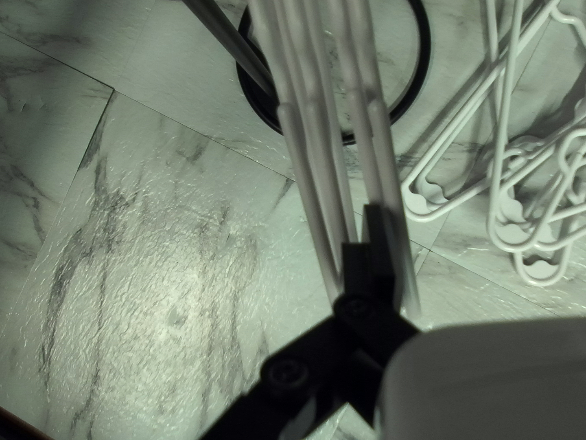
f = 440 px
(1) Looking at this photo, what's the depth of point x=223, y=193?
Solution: 0.391 m.
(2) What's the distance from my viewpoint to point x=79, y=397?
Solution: 0.415 m.
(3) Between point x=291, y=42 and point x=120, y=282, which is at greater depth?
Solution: Point x=120, y=282.
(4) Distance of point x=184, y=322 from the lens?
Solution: 0.396 m.
